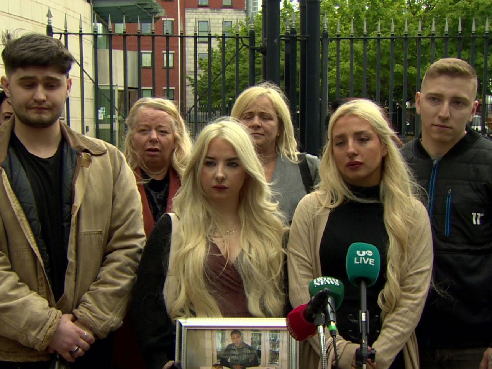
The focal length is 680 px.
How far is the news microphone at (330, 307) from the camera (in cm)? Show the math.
Edges: (330, 276), (330, 332)
Physical size across the line of sight ≈ 16.1 cm
Size in the image = 332 − 276 = 56 px
Depth = focal length × physical size / size in the image = 680 × 16.1 / 56 = 195.5 cm
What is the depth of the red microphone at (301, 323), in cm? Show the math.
Edges: (294, 308), (306, 339)
Physical size across the line of sight ≈ 9.9 cm
Size in the image = √((306 − 294)² + (339 − 308)²) = 33 px
Depth = focal length × physical size / size in the image = 680 × 9.9 / 33 = 204.0 cm
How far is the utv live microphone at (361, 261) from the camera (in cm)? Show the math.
Edges: (366, 243), (366, 285)
Physical size across the line of sight ≈ 13.3 cm
Size in the image = 285 − 243 = 42 px
Depth = focal length × physical size / size in the image = 680 × 13.3 / 42 = 215.3 cm
